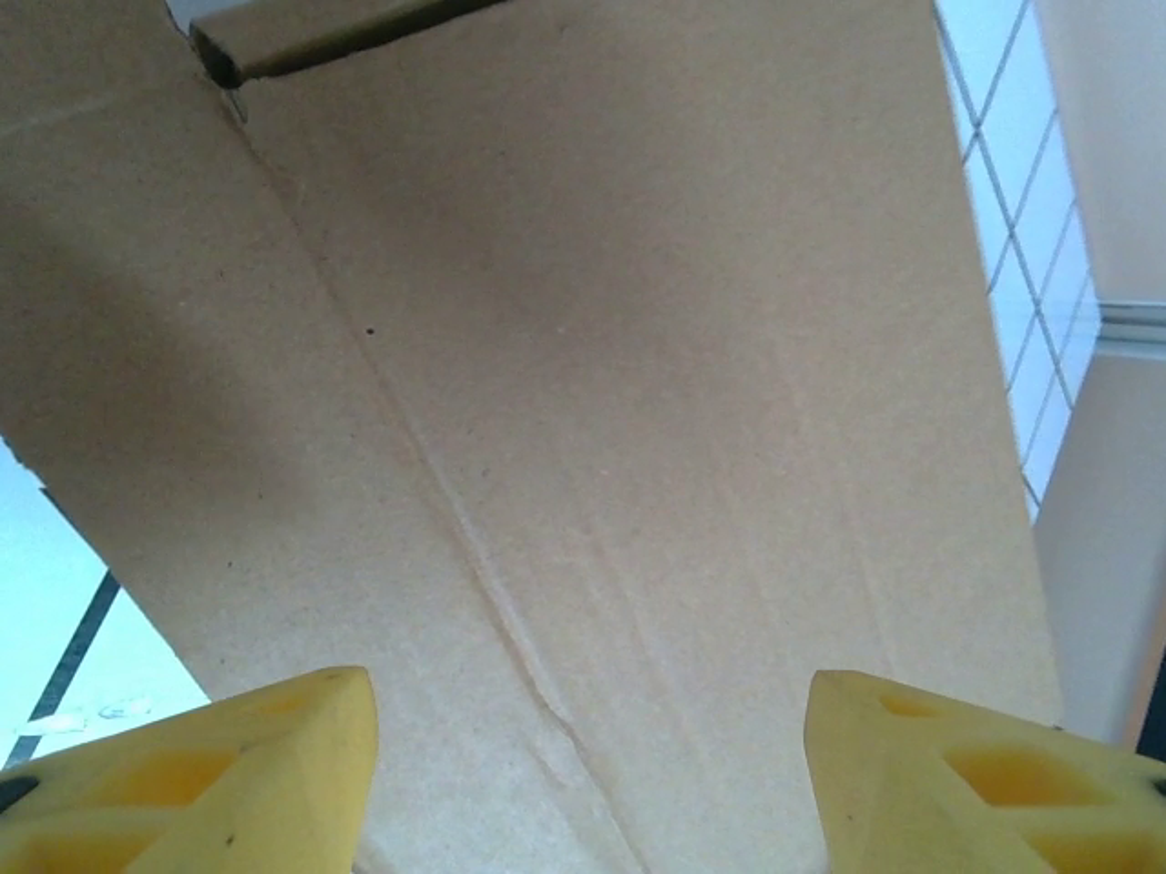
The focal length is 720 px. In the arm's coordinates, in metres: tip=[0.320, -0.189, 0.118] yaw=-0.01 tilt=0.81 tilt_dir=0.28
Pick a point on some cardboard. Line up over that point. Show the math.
Cardboard: at (536, 374)
Spot straight below the gripper: (379, 578)
Gap right in the image ≈ 0.032 m
Gap up in the image ≈ 0.034 m
Image right, in the arm's axes = (cos(yaw), sin(yaw)) = (cos(-0.01), sin(-0.01)) = (1.000, -0.010)
Image up, in the arm's axes = (-sin(yaw), cos(yaw)) = (0.010, 1.000)
Move = gap right × image right + gap up × image up = 0.032 × (1.000, -0.010) + 0.034 × (0.010, 1.000) = (0.032, 0.034) m
New position = tip + move = (0.320, -0.189) + (0.032, 0.034) = (0.352, -0.155) m
Length of the move = √(0.032² + 0.034²) = 0.047 m
Lined up before the move (within 0.02 m)? 0.047 ≥ 0.02, so no
